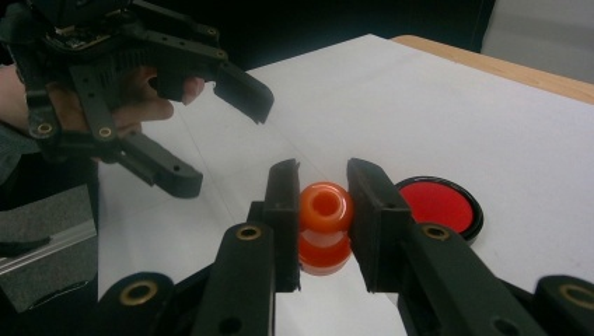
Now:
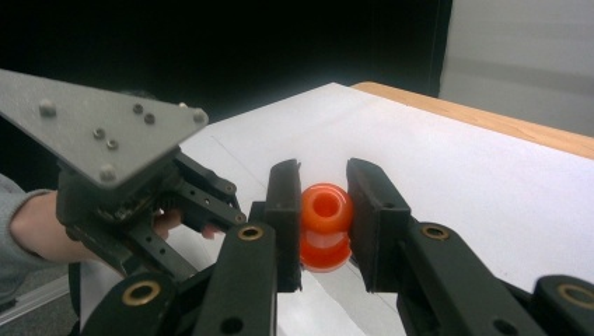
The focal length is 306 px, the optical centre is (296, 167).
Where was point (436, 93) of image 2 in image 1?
[476, 53]
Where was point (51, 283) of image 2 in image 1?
[80, 225]
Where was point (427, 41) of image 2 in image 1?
out of view
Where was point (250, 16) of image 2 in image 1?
out of view
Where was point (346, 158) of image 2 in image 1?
[385, 118]
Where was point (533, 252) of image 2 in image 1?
out of view
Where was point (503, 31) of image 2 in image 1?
out of view
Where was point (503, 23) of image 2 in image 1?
out of view
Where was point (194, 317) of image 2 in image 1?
on the gripper
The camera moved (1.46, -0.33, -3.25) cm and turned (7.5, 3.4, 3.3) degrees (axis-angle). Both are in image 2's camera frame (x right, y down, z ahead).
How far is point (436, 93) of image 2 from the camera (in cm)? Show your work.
Same point in image 1: (476, 53)
Lens distortion: small
With the camera's turn undone = (476, 53) rotated by (-7.5, -3.4, -3.3) degrees = (441, 91)
Disparity in x = 441 − 436 = 5 px, too small to triangulate
Estimated depth ≈ 164.0 cm
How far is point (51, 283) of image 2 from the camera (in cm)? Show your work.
Same point in image 1: (80, 225)
Lens distortion: small
With the camera's turn undone = (80, 225) rotated by (-7.5, -3.4, -3.3) degrees = (48, 286)
Disparity in x = 48 − 51 = -3 px, too small to triangulate
Estimated depth ≈ 114.6 cm
